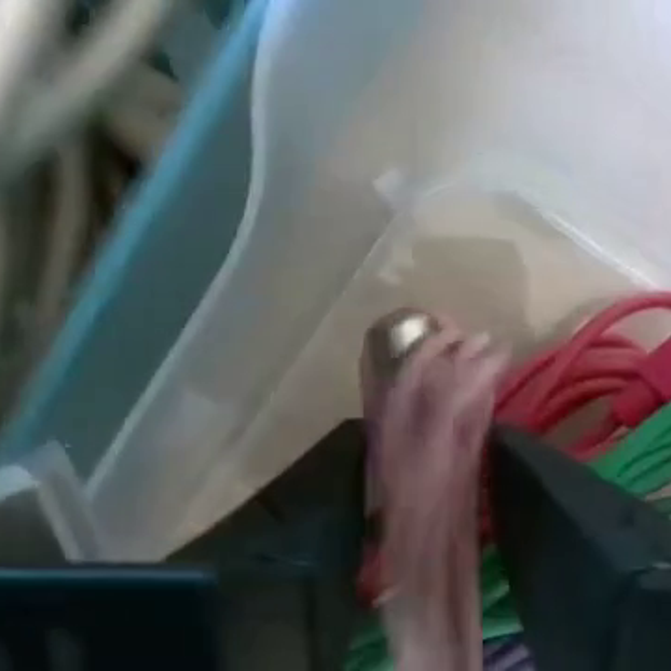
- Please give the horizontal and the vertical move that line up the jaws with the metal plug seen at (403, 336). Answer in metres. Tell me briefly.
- About 0.004 metres to the left and 0.019 metres up.
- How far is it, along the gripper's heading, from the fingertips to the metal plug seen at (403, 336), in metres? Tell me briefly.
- 0.008 metres more.
